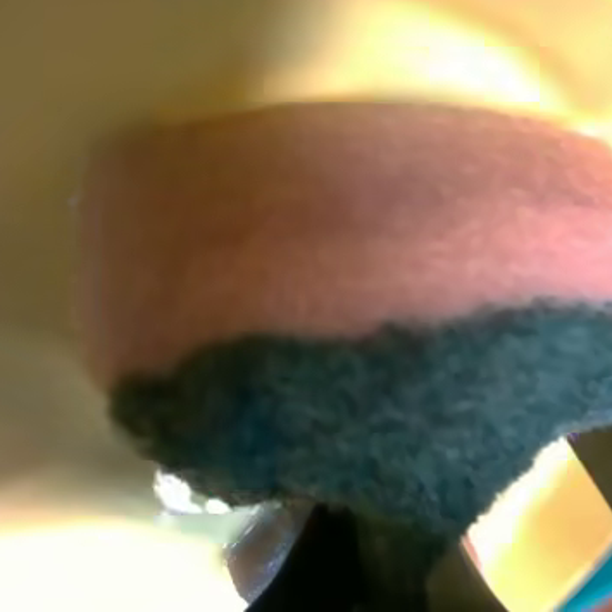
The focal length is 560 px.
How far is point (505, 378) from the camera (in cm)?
5.9
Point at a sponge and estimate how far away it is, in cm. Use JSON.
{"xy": [392, 295], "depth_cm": 5.5}
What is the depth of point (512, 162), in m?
0.062
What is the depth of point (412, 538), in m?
0.067
